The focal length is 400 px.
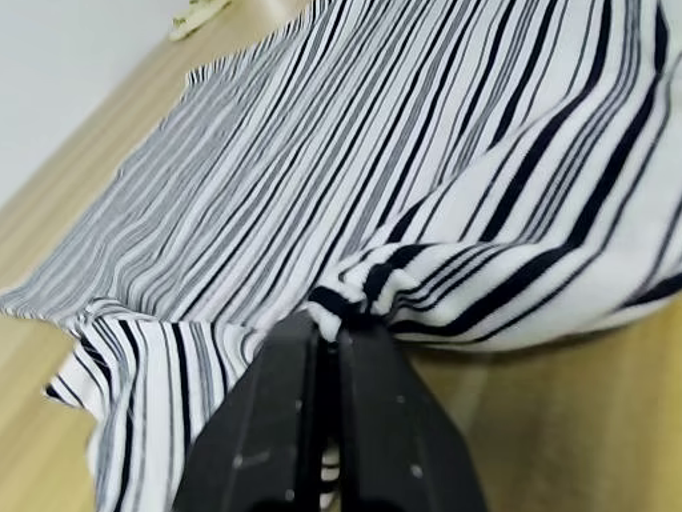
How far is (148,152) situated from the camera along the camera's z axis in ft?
1.298

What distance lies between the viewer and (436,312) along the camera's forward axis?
0.096m

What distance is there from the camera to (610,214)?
4.19 inches

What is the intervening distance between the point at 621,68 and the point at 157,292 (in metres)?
0.230

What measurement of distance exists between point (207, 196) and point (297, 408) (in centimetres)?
22.9

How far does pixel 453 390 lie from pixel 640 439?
3.8cm

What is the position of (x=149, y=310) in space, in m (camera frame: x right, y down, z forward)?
(-0.104, 0.029, 0.214)

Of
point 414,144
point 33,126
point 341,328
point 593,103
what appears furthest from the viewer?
point 33,126

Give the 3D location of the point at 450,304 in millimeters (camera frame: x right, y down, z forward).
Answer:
(26, 12, 96)

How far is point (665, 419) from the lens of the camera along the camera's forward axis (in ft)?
0.285

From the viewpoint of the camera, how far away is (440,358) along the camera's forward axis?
10.5 centimetres

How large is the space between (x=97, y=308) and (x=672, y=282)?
10.37 inches

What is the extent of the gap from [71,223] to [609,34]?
16.89 inches

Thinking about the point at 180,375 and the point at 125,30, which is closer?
the point at 180,375

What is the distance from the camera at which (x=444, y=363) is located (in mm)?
104

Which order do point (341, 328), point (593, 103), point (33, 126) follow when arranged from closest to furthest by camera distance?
1. point (341, 328)
2. point (593, 103)
3. point (33, 126)

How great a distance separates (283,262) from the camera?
17.9cm

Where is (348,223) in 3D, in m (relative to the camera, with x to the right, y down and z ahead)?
(0.003, -0.014, 0.173)

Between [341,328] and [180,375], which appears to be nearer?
[341,328]

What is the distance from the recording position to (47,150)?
63.1 centimetres

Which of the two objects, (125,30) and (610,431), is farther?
(125,30)

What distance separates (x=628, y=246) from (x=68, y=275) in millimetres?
348

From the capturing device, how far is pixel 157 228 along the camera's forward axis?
27.9 centimetres
